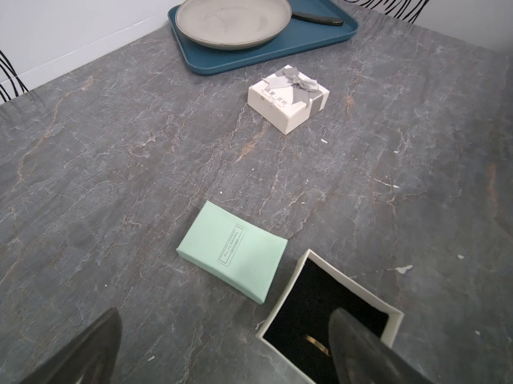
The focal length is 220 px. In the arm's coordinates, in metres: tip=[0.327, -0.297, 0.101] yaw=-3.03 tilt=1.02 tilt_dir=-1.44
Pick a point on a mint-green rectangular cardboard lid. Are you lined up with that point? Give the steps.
Mint-green rectangular cardboard lid: at (232, 256)
Spot straight below the gripper: (231, 324)
Offset right in the picture: about 0.002 m
Offset up in the picture: about 0.044 m
Picture right, in the arm's axes = (cos(yaw), sin(yaw)) = (cos(-3.03), sin(-3.03)) = (-0.994, -0.111)
Picture up, in the arm's axes = (-sin(yaw), cos(yaw)) = (0.111, -0.994)
Move = offset right * picture right + offset up * picture up = 0.002 * (-0.994, -0.111) + 0.044 * (0.111, -0.994) = (0.003, -0.044) m
New position = tip + move = (0.327, -0.297) + (0.003, -0.044) = (0.330, -0.341) m
Length of the move = sqrt(0.003^2 + (-0.044)^2) = 0.044 m
Lined up (within 0.02 m)? 0.044 >= 0.02, so no
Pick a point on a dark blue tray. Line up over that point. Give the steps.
Dark blue tray: at (304, 44)
Spot straight below the gripper: (231, 324)
Offset right in the picture: about 0.127 m
Offset up in the picture: about 0.371 m
Picture right, in the arm's axes = (cos(yaw), sin(yaw)) = (cos(-3.03), sin(-3.03)) = (-0.994, -0.111)
Picture up, in the arm's axes = (-sin(yaw), cos(yaw)) = (0.111, -0.994)
Move = offset right * picture right + offset up * picture up = 0.127 * (-0.994, -0.111) + 0.371 * (0.111, -0.994) = (-0.085, -0.383) m
New position = tip + move = (0.327, -0.297) + (-0.085, -0.383) = (0.242, -0.680) m
Length of the move = sqrt((-0.085)^2 + (-0.383)^2) = 0.392 m
Already lined up (within 0.02 m)? 0.392 >= 0.02, so no
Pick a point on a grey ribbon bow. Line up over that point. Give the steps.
Grey ribbon bow: at (302, 93)
Spot straight below the gripper: (231, 324)
Offset right in the picture: about 0.095 m
Offset up in the picture: about 0.237 m
Picture right, in the arm's axes = (cos(yaw), sin(yaw)) = (cos(-3.03), sin(-3.03)) = (-0.994, -0.111)
Picture up, in the arm's axes = (-sin(yaw), cos(yaw)) = (0.111, -0.994)
Move = offset right * picture right + offset up * picture up = 0.095 * (-0.994, -0.111) + 0.237 * (0.111, -0.994) = (-0.068, -0.246) m
New position = tip + move = (0.327, -0.297) + (-0.068, -0.246) = (0.259, -0.543) m
Length of the move = sqrt((-0.068)^2 + (-0.246)^2) = 0.255 m
Already lined up (within 0.02 m)? 0.255 >= 0.02, so no
